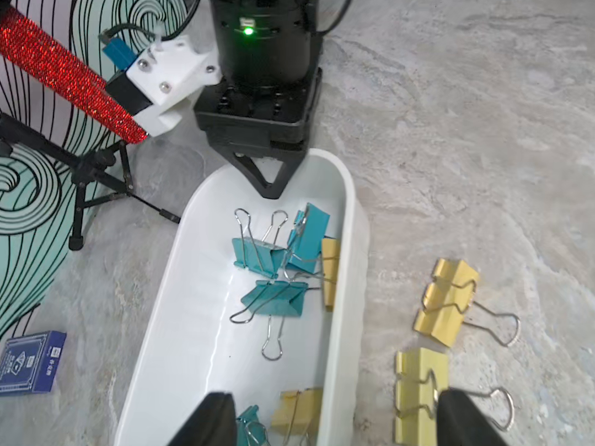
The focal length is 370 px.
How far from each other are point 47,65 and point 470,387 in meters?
0.421

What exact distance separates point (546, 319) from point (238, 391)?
0.764 feet

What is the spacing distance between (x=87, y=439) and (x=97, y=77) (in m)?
0.330

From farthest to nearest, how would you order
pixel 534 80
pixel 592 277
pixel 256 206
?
1. pixel 256 206
2. pixel 534 80
3. pixel 592 277

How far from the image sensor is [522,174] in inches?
9.96

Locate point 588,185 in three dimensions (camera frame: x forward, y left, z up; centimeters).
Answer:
(22.8, -19.5, 2.3)

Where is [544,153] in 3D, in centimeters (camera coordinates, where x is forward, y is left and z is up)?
(25.0, -18.0, 4.7)

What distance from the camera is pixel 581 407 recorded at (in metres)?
0.194

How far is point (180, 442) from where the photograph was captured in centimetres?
8.2

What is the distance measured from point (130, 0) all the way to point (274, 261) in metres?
0.525

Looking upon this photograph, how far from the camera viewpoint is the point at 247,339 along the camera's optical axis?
328 mm

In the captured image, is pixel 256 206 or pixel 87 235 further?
pixel 87 235

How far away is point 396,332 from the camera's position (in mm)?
264

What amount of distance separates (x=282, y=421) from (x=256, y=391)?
0.132 ft

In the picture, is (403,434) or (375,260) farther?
(375,260)

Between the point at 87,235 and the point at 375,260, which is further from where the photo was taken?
the point at 87,235

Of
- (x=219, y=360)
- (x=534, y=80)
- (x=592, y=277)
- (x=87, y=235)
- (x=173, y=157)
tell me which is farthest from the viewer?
(x=87, y=235)

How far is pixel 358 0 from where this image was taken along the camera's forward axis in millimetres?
426

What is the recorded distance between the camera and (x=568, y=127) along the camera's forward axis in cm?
24.8

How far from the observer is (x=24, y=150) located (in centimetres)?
53.6

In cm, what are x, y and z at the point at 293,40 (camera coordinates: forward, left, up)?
(20.4, 0.2, 9.6)

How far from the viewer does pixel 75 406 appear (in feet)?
1.378

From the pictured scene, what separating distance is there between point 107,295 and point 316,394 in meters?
0.304
